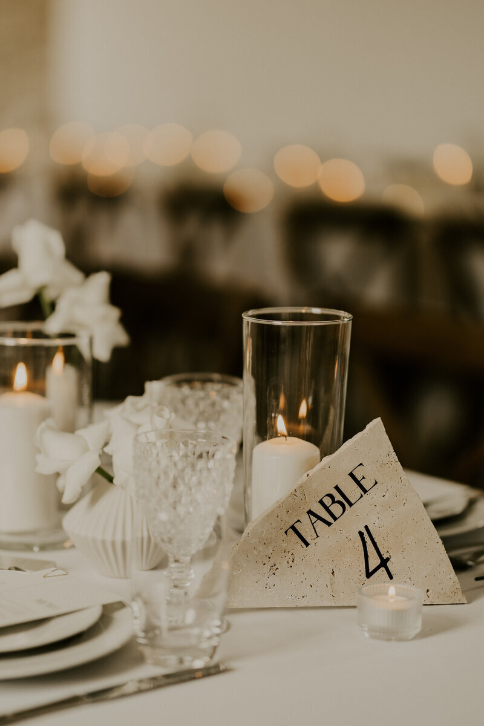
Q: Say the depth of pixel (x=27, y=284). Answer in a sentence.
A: Pixel (x=27, y=284) sits about 130.2 centimetres away.
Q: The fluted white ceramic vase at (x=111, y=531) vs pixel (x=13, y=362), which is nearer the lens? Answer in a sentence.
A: That would be the fluted white ceramic vase at (x=111, y=531).
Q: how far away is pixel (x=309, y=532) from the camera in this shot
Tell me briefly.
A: 96.9 centimetres, roughly.
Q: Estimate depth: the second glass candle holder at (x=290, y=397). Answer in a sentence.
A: I'd say 104.0 centimetres.
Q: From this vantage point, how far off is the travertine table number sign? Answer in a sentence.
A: Its depth is about 97.4 centimetres.
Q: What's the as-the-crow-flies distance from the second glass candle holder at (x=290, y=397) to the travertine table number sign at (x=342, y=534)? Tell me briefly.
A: Somewhere around 13.0 centimetres.
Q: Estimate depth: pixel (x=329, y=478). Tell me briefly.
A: About 97.4 centimetres.
